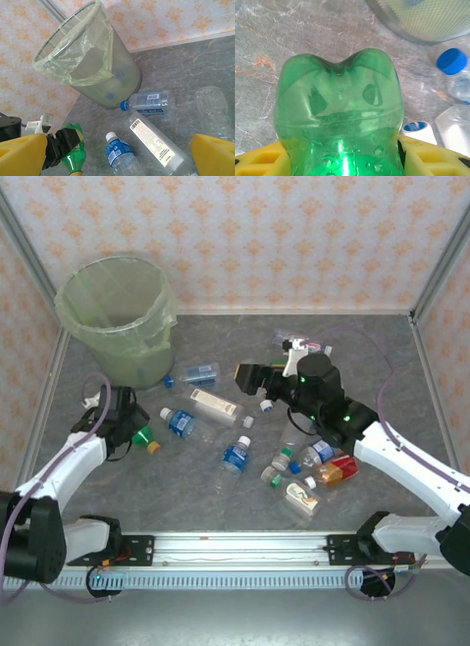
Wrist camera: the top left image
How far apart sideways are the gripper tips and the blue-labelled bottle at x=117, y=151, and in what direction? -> About 0.4 cm left, I think.
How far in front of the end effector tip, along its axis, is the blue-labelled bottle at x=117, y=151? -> It's 17.2 cm.
